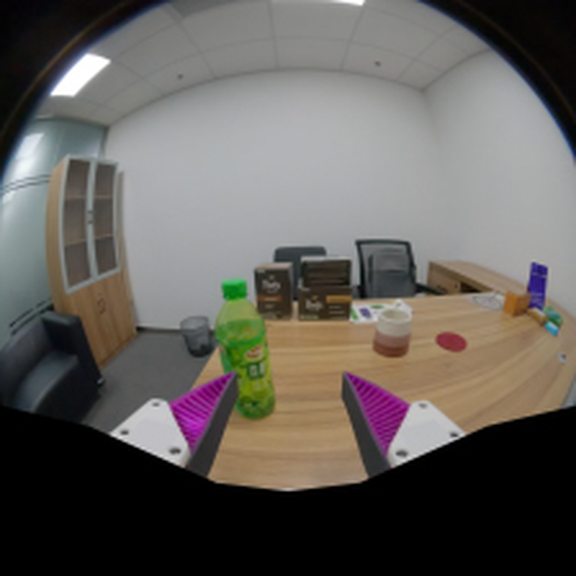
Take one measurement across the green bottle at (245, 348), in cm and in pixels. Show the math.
Real size ≈ 5.4 cm
Opposite edges: (221, 352), (267, 346)
Size in the image = √((267 − 221)² + (352 − 346)²) = 46 px
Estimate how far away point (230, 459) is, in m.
0.21
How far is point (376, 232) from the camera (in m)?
1.70
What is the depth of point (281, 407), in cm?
30.5
